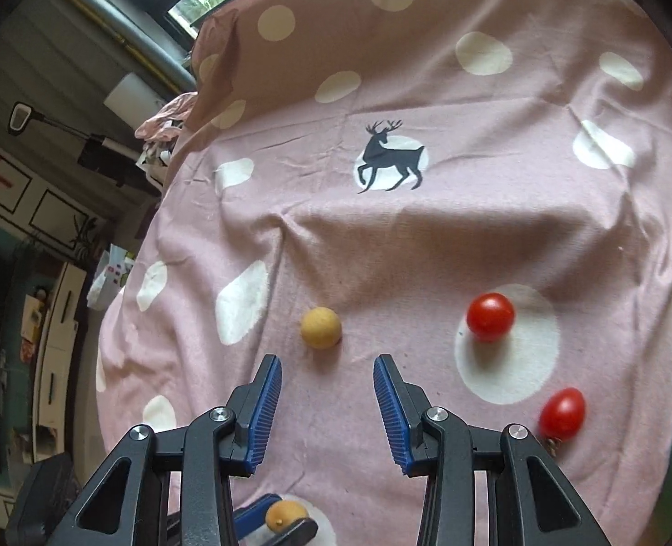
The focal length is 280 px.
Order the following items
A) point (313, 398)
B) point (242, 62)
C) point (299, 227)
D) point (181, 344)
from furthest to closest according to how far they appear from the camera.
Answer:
point (242, 62), point (181, 344), point (299, 227), point (313, 398)

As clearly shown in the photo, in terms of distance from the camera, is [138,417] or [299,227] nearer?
[299,227]

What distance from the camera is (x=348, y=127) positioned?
276mm

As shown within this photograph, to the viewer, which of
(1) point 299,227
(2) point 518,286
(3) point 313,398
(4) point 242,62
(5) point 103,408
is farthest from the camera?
(4) point 242,62

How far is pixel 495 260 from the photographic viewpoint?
149 mm

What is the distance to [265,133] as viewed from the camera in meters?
0.34

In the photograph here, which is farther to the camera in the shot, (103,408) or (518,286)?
(103,408)

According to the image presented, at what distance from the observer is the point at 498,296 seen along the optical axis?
13.5 centimetres

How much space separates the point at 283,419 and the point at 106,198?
7.119 ft

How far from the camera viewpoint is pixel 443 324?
0.530 feet

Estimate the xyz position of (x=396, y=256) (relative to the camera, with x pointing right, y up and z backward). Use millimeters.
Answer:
(38, 11, -175)

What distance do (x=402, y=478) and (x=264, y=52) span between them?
55.6 centimetres

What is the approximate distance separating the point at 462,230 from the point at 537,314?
0.07 meters

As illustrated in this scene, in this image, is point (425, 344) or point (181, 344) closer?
point (425, 344)

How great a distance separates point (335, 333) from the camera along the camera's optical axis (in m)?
0.18

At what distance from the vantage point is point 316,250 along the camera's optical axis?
0.20 m

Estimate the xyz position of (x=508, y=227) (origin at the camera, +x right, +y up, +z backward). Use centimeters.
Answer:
(10.1, 2.8, -14.1)

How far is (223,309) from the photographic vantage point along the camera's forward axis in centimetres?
21.3

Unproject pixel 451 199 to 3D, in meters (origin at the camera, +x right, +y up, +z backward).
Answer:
(0.071, 0.046, -0.160)

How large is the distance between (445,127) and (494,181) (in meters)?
0.08

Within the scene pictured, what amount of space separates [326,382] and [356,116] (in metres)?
0.27

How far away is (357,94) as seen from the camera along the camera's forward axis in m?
0.30

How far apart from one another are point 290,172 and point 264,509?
0.30 m
